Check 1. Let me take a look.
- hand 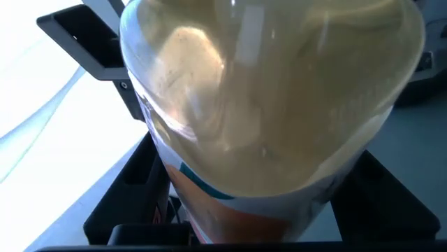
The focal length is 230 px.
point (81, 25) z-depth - 10.1 inches
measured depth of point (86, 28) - 10.2 inches
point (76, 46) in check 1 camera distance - 9.9 inches
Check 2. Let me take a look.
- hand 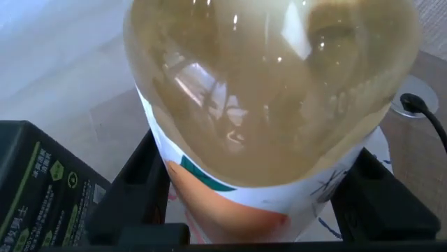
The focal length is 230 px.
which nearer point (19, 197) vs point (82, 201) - Point (19, 197)
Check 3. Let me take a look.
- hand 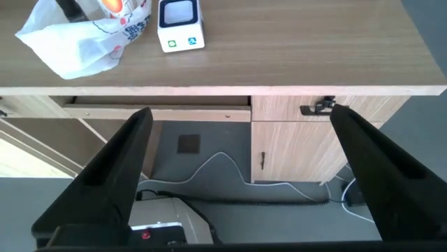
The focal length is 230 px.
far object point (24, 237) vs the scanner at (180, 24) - Point (24, 237)
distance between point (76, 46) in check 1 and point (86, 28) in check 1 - 1.0 inches
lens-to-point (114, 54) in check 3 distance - 20.2 inches
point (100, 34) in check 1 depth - 10.6 inches
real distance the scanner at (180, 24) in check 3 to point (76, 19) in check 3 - 8.4 inches
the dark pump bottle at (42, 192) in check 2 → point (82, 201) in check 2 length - 1.1 inches
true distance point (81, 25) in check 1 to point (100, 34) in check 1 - 0.8 inches
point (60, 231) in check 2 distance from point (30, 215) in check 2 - 0.8 inches
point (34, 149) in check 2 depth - 3.5 inches
